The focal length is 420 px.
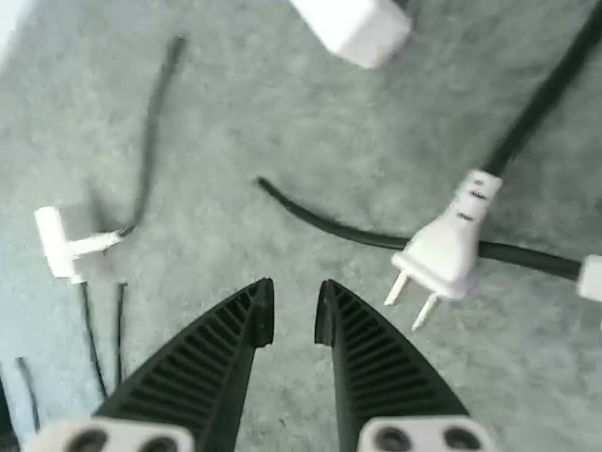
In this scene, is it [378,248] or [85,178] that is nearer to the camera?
[378,248]

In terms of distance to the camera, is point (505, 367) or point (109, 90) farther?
point (109, 90)

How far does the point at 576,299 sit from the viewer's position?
127 millimetres

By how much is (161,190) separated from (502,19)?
19.7 cm

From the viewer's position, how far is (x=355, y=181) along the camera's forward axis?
6.70 inches

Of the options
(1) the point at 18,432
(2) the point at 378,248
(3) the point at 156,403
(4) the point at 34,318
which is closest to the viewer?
(3) the point at 156,403

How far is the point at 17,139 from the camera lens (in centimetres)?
38.2

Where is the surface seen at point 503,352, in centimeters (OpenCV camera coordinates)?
(6.4, 4.2, 14.2)

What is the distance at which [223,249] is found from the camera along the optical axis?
0.225 meters

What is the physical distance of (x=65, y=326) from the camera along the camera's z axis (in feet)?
1.181

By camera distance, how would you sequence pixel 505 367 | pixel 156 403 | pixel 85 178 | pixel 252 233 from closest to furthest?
1. pixel 156 403
2. pixel 505 367
3. pixel 252 233
4. pixel 85 178

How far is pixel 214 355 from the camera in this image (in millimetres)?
98

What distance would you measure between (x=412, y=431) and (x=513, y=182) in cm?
9.1

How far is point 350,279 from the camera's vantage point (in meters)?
0.176

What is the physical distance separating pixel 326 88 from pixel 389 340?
0.363ft

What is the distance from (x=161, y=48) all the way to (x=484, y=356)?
0.225m

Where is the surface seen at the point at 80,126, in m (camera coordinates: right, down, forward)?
(-0.166, -0.072, 0.307)

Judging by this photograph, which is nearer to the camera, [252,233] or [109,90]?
[252,233]

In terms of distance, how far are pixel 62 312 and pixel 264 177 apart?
0.265 m

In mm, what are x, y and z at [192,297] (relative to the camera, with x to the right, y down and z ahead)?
(-68, 41, 246)

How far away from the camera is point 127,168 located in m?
0.275

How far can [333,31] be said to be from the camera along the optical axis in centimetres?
13.7

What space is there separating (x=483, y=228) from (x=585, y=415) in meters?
0.064
